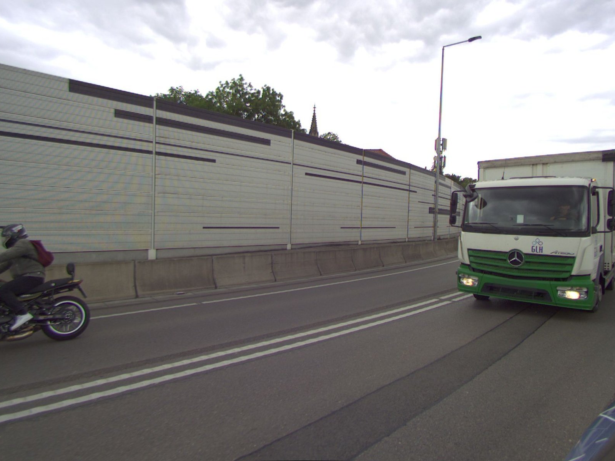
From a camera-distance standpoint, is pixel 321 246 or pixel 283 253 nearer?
pixel 283 253

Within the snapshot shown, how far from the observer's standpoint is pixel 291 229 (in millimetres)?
13963

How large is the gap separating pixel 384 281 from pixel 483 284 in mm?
4067

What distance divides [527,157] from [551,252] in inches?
105

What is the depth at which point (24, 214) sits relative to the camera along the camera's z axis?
28.3 feet

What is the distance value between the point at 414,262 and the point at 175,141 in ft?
38.0

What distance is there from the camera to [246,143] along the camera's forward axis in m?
12.4

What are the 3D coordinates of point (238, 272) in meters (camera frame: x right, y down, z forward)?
(-1.94, 1.15, 10.73)

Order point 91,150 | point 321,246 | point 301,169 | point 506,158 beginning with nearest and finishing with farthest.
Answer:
point 506,158 → point 91,150 → point 301,169 → point 321,246

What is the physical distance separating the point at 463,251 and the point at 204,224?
7346 millimetres

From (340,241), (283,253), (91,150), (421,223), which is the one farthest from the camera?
(421,223)

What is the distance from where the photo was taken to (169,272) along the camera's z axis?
30.9 ft

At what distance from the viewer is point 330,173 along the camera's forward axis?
15441mm

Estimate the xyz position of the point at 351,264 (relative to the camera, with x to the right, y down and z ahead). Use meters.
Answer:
(1.65, 1.22, 14.31)

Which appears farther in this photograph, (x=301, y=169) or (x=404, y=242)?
(x=404, y=242)

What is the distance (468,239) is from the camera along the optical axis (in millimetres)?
7705

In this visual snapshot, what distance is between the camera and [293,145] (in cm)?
1380

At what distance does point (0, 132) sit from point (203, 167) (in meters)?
4.75

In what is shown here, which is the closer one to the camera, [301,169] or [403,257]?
[301,169]

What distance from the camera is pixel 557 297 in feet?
21.7

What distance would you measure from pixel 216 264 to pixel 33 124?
5.24 metres

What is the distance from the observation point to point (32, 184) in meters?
8.67

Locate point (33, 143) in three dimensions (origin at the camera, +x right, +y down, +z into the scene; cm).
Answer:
(-625, -191, 864)
